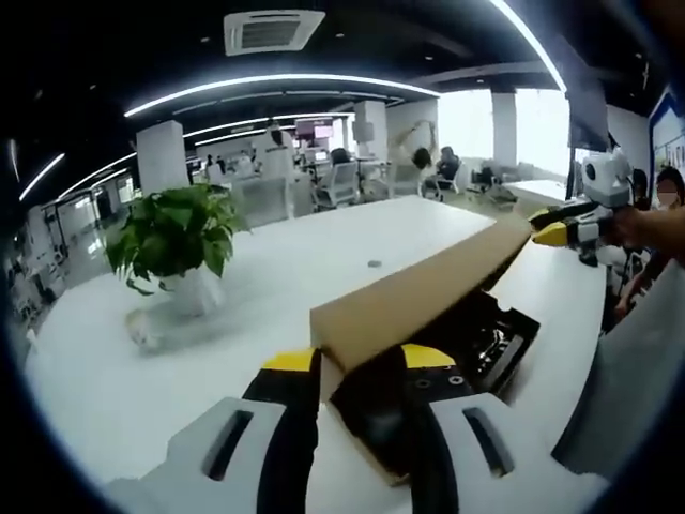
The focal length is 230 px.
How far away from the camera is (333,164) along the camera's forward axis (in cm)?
278.8

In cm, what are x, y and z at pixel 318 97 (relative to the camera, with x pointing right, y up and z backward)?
(-92.5, 413.9, -520.2)

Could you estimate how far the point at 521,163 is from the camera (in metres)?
3.538

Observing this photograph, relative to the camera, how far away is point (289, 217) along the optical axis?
1.956 m

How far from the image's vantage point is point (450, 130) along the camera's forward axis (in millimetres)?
4692

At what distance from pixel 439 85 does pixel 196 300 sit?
253.16 inches

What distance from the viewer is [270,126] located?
2.416 meters

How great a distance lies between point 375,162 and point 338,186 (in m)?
1.536

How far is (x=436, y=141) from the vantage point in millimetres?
5072

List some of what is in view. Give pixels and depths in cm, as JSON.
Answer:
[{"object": "shoe box", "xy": [471, 343], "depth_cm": 27.1}, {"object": "potted plant", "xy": [173, 238], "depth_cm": 33.1}]

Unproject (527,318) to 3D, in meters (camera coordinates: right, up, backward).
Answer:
(0.265, -0.105, -0.257)

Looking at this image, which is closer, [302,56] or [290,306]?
[290,306]

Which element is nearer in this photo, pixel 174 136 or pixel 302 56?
pixel 302 56

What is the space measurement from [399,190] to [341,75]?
2890 mm

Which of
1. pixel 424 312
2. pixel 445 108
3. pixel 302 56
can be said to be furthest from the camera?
pixel 445 108

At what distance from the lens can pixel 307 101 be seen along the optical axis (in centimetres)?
529.9

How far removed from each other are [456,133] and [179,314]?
589.3 cm

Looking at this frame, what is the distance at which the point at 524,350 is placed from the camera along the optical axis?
0.759ft
